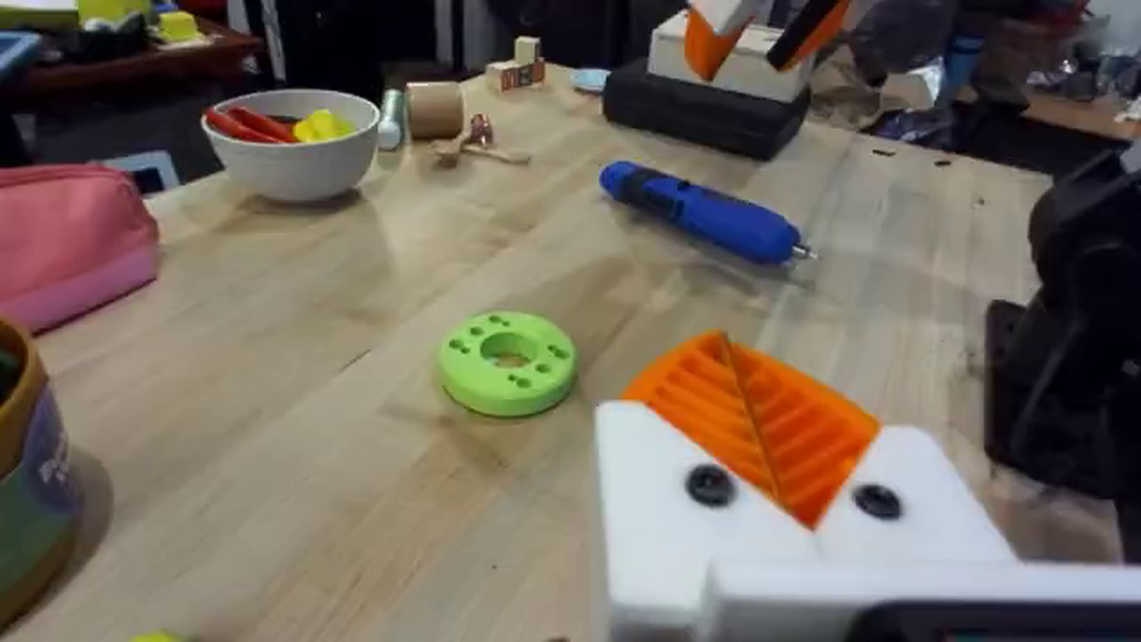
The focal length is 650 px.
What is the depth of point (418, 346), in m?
0.451
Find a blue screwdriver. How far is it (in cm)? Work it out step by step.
Pixel: (701, 211)
Endpoints: (692, 236), (711, 189)
Apparent size = sqrt((711 - 692)^2 + (236 - 189)^2) = 51 px
Actual size ≈ 4.4 cm
Distance = focal length * actual size / apparent size = 650 * 4.4 / 51 = 56.1 cm
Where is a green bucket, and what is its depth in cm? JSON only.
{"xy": [27, 482], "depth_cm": 26.2}
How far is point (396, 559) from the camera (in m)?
0.318
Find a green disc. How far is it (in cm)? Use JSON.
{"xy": [508, 362], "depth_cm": 43.6}
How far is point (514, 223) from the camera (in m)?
0.608
